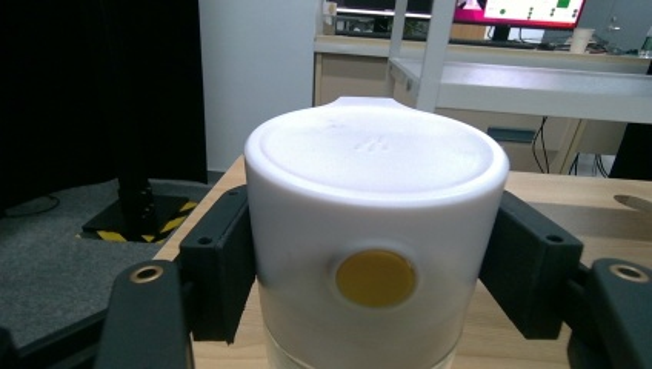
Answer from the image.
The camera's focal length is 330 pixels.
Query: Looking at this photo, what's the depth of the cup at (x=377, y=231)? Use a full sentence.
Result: From the lens, the cup at (x=377, y=231) is about 6.0 cm away.
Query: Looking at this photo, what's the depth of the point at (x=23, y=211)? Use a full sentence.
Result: From the lens, the point at (x=23, y=211) is about 138.6 cm away.
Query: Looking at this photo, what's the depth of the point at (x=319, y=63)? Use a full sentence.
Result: From the lens, the point at (x=319, y=63) is about 145.7 cm away.
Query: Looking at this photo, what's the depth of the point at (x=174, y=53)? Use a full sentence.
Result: From the lens, the point at (x=174, y=53) is about 121.3 cm away.
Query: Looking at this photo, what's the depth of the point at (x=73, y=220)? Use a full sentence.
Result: From the lens, the point at (x=73, y=220) is about 135.2 cm away.
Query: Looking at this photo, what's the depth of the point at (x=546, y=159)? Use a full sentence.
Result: From the lens, the point at (x=546, y=159) is about 155.0 cm away.
